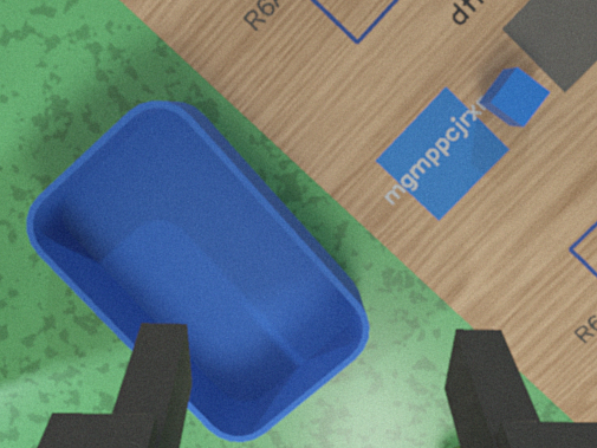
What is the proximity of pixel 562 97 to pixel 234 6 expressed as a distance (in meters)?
0.188

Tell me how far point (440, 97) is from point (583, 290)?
14.2 centimetres

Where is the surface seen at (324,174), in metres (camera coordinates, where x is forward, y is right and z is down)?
(0.354, 0.015, -0.028)

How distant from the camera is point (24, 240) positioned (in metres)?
0.362

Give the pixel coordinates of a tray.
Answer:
(201, 265)

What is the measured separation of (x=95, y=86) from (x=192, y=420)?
0.206m

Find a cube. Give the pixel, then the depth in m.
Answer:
[514,97], 0.324 m

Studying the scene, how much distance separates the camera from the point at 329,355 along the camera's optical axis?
1.153 ft

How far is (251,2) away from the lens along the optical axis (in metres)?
0.336

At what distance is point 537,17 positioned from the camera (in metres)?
0.338

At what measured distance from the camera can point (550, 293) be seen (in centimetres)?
36.7

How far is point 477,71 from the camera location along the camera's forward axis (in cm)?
34.3

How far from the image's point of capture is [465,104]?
13.64 inches

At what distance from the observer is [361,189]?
35.6 cm

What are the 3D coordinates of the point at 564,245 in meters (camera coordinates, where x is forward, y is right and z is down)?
(0.362, 0.154, 0.012)

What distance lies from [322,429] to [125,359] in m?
0.127
